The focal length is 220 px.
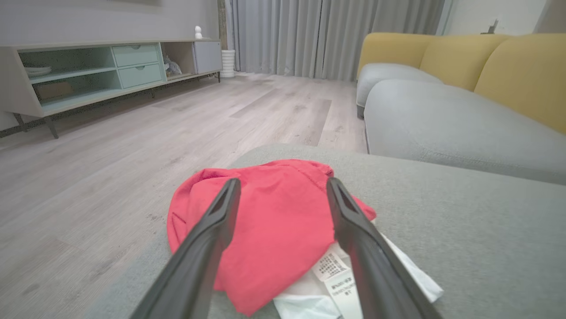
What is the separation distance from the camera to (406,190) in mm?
297

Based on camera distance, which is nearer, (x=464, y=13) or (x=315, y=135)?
(x=315, y=135)

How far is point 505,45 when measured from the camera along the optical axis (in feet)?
3.557

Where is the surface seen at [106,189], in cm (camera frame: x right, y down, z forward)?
(-72.8, 8.5, 86.6)

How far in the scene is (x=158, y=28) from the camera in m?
2.098

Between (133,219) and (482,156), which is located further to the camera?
(133,219)

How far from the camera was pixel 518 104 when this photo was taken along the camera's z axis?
0.912 metres

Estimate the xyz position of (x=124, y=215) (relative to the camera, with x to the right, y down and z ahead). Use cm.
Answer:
(-56.1, 16.3, 74.7)

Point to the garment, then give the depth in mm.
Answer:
(278, 226), 205 mm

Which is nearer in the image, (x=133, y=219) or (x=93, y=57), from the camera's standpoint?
(x=133, y=219)

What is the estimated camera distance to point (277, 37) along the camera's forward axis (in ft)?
10.819

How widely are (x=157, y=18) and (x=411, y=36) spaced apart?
2.640m

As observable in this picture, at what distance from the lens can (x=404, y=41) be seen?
229.2 cm

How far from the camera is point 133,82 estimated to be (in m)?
1.635

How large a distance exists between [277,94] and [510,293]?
2.405 meters

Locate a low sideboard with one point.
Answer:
(111, 71)

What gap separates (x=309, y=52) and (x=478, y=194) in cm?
351.3

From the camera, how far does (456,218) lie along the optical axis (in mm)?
247

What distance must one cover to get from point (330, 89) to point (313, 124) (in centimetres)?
135.0
